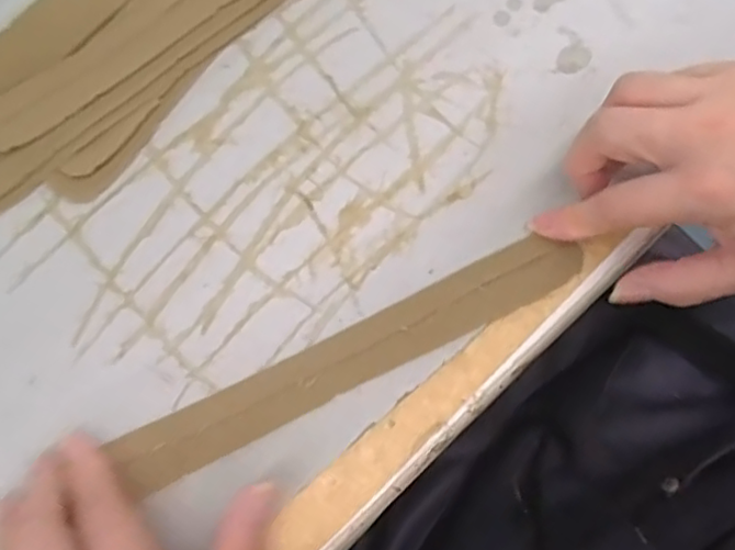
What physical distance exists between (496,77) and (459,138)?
0.039m

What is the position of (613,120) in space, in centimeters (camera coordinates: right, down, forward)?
(10.3, -6.5, 29.5)

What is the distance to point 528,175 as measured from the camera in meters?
0.344

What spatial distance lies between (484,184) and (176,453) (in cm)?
18.8

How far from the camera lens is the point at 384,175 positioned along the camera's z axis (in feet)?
1.135

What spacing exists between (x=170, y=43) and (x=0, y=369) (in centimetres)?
17.6

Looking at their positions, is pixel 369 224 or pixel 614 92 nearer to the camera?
pixel 614 92

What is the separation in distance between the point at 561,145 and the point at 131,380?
232 mm

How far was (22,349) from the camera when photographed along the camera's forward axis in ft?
1.065

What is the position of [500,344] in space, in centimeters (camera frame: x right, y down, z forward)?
(6.0, 3.1, 32.1)

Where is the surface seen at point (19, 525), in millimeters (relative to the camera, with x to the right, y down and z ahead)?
(-135, 97, 274)

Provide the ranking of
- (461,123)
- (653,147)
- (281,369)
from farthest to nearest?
(461,123) → (281,369) → (653,147)

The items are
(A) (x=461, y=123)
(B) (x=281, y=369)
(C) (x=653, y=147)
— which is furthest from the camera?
(A) (x=461, y=123)

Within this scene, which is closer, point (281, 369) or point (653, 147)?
point (653, 147)

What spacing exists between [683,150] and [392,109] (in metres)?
0.139

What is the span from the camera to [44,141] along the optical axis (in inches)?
13.34

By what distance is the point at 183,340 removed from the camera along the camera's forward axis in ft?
1.065

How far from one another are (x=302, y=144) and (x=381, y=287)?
83mm

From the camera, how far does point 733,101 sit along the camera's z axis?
280 mm

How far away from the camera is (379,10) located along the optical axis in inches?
14.63

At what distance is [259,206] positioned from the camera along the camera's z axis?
13.45 inches

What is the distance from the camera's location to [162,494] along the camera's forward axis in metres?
0.293
